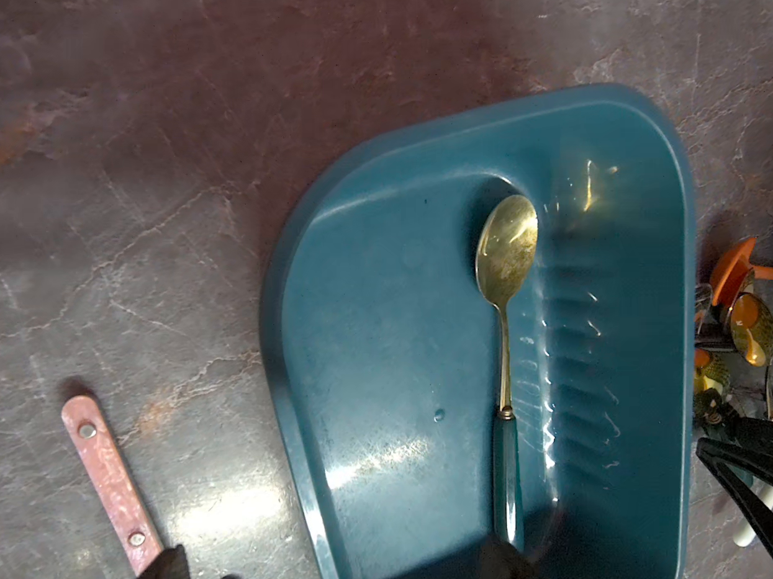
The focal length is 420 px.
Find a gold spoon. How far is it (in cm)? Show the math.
Position in the image: (505, 255)
Opposite edges: (492, 525), (509, 197)
Apparent size = √((509 - 492)² + (525 - 197)²) = 328 px
Physical size ≈ 16.8 cm
Depth = focal length × physical size / apparent size = 420 × 16.8 / 328 = 21.5 cm
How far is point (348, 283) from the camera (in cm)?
18.3
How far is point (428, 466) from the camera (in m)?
0.217
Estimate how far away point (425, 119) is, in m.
0.180
